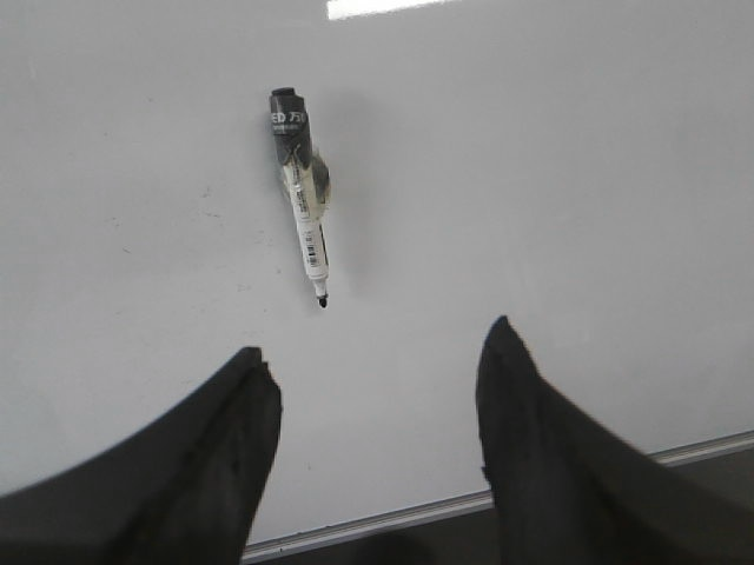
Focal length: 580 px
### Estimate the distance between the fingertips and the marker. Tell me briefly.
Around 9.0 inches to the marker.

